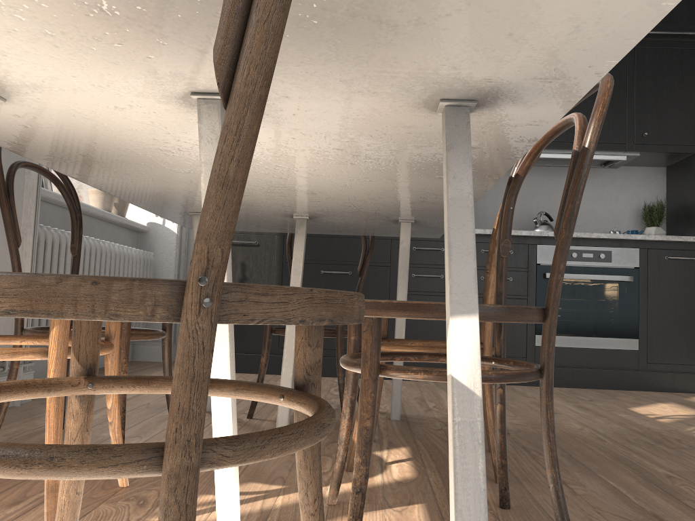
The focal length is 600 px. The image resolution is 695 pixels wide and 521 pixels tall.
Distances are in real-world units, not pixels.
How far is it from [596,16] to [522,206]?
3.86 m

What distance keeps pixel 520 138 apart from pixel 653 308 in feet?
10.1

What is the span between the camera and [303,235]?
211 cm

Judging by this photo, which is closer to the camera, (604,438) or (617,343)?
(604,438)

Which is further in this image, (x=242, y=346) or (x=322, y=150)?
(x=242, y=346)

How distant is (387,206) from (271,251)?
202 cm

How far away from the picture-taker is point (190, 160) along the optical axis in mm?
1348

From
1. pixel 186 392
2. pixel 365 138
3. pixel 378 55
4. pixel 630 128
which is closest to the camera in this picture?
pixel 186 392

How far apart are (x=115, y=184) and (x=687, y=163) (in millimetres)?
3792

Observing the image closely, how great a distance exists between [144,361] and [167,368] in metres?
2.48

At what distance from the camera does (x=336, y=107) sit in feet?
3.12

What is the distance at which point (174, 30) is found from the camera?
0.70 meters

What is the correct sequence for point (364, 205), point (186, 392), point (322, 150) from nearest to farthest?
point (186, 392) → point (322, 150) → point (364, 205)

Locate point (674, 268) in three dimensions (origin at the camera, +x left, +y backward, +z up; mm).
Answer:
(-2005, -3685, -20)

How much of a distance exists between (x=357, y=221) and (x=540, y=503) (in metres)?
1.15

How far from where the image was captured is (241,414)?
7.70 ft

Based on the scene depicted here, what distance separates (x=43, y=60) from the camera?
81 cm

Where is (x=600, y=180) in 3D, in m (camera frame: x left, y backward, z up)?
(-1.83, -4.35, 0.62)

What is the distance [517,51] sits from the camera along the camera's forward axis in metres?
0.72

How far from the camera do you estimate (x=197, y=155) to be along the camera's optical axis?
4.25ft

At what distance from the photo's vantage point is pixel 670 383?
11.9 feet

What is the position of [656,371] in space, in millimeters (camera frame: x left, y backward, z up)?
(-1873, -3645, -641)

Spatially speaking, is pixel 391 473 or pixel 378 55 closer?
pixel 378 55
